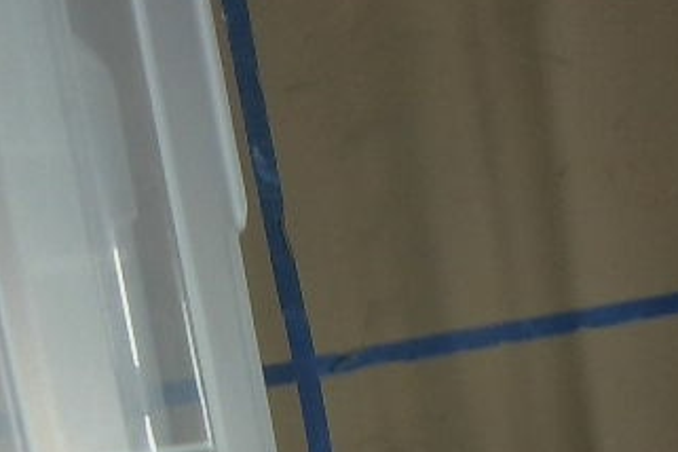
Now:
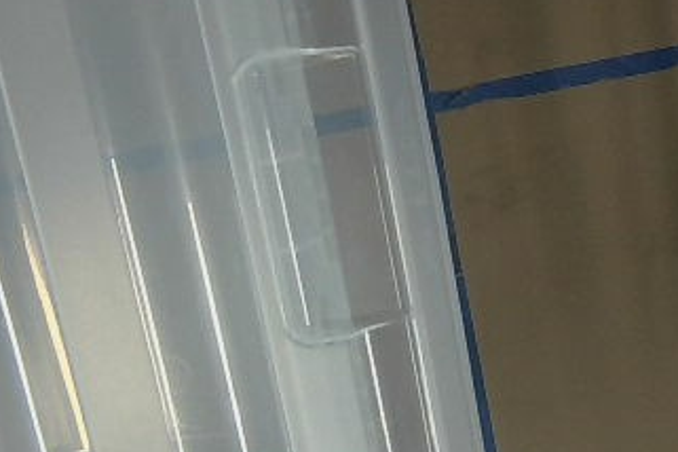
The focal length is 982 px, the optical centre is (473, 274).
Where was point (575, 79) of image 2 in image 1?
[472, 342]
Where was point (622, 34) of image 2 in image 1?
[521, 297]
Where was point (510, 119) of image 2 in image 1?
[402, 384]
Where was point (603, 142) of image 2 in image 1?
[501, 408]
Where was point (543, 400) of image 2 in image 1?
out of view
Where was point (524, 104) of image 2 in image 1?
[418, 368]
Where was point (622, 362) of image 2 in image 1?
out of view
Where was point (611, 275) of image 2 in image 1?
out of view
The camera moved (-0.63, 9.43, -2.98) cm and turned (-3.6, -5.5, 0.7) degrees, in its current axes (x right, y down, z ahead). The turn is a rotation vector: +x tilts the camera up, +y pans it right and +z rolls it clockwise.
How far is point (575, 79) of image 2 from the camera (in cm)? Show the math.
Same point in image 1: (472, 342)
Lens distortion: small
Without the rotation = (472, 342) rotated by (3.6, 5.5, -0.7) degrees = (567, 280)
Parallax in y = 280 - 79 = 201 px
Pixels from centre = 280 - 274 = 6 px
Depth = (focal length · move down - pixels from centre · move ahead) / parallax = (982 · 9.43 - 6 · (-2.98)) / 201 = (9260.26 - (-17.88)) / 201 = 9278.14 / 201 = 46.2 cm
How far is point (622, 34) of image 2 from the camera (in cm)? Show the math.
Same point in image 1: (521, 297)
Lens distortion: small
Without the rotation = (521, 297) rotated by (3.6, 5.5, -0.7) degrees = (616, 234)
Parallax in y = 234 - 34 = 200 px
Pixels from centre = 234 - 274 = -40 px
Depth = (focal length · move down - pixels from centre · move ahead) / parallax = (982 · 9.43 - (-40) · (-2.98)) / 200 = (9260.26 - 119.2) / 200 = 9141.06 / 200 = 45.7 cm
